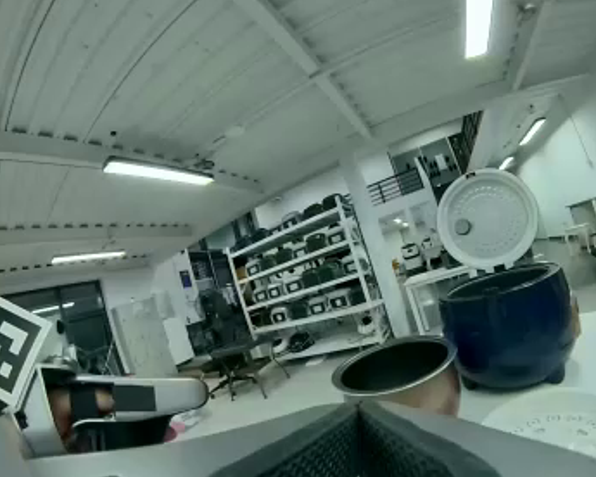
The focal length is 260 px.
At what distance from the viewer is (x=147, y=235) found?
15.016 feet

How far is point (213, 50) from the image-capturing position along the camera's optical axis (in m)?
1.815

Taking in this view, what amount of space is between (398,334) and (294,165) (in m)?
2.898

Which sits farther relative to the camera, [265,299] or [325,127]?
[265,299]

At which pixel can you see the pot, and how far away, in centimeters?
(399,374), 48.2 centimeters

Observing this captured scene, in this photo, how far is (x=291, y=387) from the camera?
268.3 cm

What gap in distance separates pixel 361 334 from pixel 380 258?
1033mm

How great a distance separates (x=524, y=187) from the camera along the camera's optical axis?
1.599ft

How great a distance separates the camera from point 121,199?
3.428 m

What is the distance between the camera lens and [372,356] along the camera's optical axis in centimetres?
50.7

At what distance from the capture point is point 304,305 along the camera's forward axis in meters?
3.528

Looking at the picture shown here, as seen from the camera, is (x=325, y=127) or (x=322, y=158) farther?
(x=322, y=158)

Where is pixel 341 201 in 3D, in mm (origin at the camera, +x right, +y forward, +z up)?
(521, 3205, 465)

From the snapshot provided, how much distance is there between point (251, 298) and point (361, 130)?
9.453 feet

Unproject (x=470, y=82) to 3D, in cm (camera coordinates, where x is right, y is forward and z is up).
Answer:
(201.4, 258.3, 204.0)

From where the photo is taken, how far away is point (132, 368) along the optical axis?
15.417ft

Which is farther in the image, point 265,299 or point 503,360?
point 265,299

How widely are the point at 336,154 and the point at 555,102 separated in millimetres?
3821
